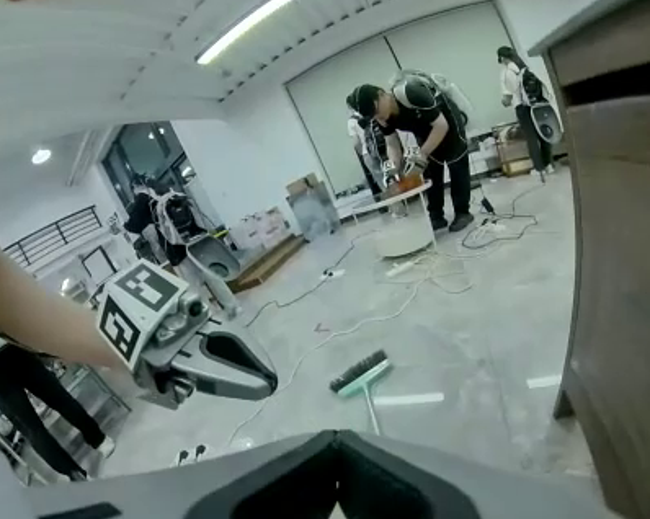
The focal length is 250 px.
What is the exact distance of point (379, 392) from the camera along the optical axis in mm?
752

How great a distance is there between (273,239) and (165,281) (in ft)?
13.616

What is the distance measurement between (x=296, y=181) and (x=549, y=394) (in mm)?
4439

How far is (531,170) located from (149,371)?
4.122 metres

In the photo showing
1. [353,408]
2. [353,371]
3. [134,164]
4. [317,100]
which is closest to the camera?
[353,408]

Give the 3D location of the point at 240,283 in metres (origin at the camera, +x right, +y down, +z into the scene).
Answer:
(-1.096, 0.286, 3.118)

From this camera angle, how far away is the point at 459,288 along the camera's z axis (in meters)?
1.117

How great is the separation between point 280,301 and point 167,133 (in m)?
5.777

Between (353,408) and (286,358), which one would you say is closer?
(353,408)

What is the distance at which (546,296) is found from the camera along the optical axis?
785 mm

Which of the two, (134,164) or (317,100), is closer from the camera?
(317,100)

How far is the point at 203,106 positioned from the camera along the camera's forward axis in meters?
3.812

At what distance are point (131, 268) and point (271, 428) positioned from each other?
848mm

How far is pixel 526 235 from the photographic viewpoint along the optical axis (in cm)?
129.3

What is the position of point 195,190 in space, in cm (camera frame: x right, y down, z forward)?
(-305.3, -172.1, 555.4)

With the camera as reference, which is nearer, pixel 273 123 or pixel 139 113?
pixel 139 113

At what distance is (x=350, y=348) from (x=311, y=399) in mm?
303

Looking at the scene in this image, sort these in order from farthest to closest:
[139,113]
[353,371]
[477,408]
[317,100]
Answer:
[317,100]
[139,113]
[353,371]
[477,408]

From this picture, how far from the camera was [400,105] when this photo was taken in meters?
1.624

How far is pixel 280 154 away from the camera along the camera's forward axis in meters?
4.401

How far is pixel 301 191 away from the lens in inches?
154.87

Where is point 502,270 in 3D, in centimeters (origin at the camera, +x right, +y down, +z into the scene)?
(90.1, 2.3, 109.3)

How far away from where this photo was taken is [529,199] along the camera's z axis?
1.843 metres
